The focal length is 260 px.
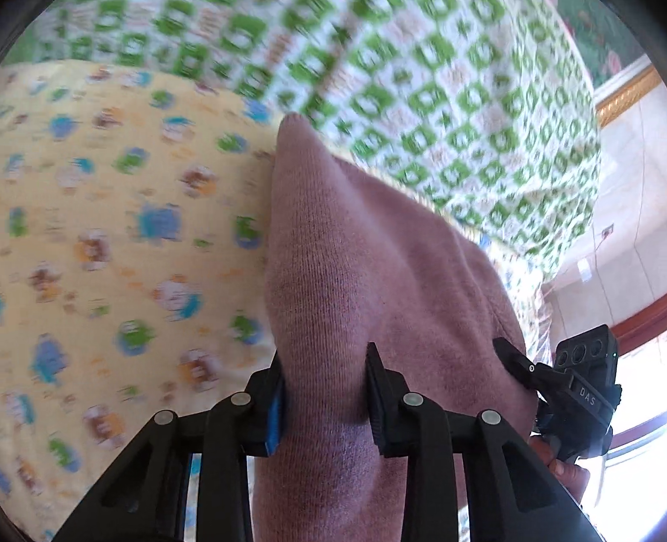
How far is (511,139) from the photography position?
24.8 centimetres

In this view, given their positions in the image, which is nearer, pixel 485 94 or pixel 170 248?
pixel 170 248

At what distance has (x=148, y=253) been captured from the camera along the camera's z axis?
14.9cm

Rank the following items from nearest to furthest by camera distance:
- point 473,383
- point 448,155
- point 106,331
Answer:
point 106,331 → point 473,383 → point 448,155

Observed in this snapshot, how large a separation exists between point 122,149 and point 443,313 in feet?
0.940

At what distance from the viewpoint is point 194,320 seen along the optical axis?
0.529 ft

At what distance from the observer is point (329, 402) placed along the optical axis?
0.300 ft

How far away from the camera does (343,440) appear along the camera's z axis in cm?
8.6

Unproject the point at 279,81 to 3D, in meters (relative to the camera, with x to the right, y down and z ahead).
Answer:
(-0.052, -0.187, 0.208)

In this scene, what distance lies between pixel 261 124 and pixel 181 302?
18.5cm

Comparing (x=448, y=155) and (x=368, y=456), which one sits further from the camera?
(x=448, y=155)

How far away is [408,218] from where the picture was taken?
208 millimetres

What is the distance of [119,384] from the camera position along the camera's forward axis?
0.383 ft

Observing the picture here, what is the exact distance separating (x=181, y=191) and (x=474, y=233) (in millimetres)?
434

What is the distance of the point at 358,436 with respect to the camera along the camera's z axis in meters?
0.090

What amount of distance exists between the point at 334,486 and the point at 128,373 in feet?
0.470

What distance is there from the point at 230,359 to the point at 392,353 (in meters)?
0.112

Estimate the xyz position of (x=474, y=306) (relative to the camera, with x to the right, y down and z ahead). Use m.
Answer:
(0.116, 0.028, 0.193)

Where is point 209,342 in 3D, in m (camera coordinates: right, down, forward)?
(-0.086, 0.049, 0.163)

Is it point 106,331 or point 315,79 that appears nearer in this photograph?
point 106,331

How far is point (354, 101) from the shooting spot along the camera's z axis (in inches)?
9.07

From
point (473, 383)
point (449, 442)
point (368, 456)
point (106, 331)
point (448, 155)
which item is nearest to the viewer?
point (449, 442)

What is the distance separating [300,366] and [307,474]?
4.4 centimetres
